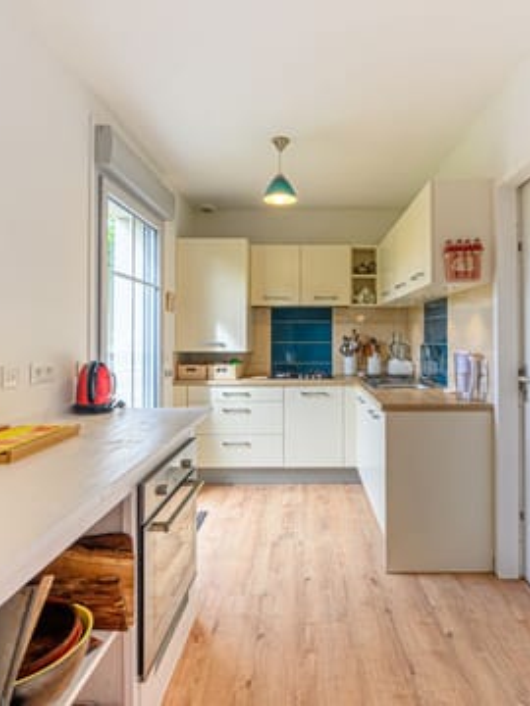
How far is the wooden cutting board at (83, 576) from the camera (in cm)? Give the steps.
Edge pixels: (101, 533), (102, 629)
Real span ≈ 25.2 cm
Apparent span = √((102 - 101)² + (629 - 533)²) = 96 px
Focal length ≈ 470 px
Distance = focal length · real span / apparent span = 470 · 25.2 / 96 = 123.4 cm
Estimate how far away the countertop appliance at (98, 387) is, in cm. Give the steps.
Edge pixels: (98, 360), (98, 413)
Real span ≈ 24.2 cm
Apparent span = 413 - 360 = 53 px
Distance = focal length · real span / apparent span = 470 · 24.2 / 53 = 214.6 cm
